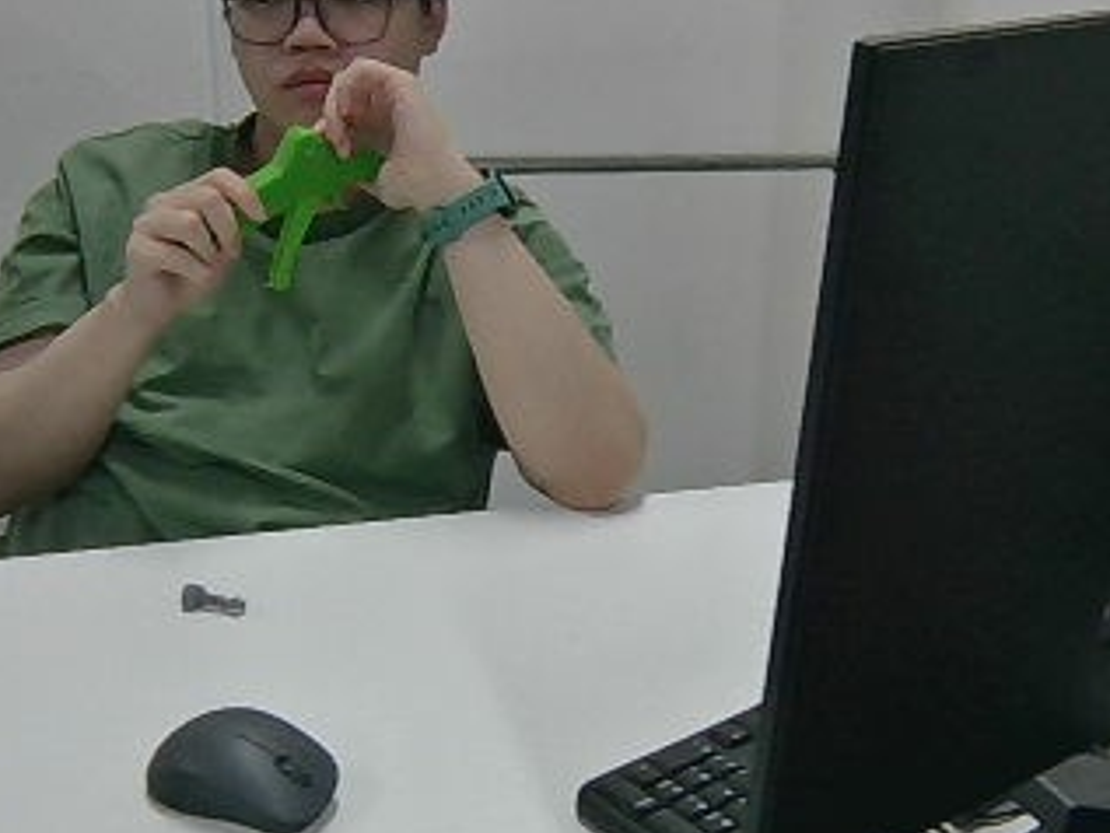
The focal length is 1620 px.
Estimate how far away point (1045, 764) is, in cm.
68.2
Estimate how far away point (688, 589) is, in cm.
110.3
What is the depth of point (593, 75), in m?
2.38
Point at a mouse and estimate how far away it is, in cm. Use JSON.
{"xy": [236, 764], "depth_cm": 85.2}
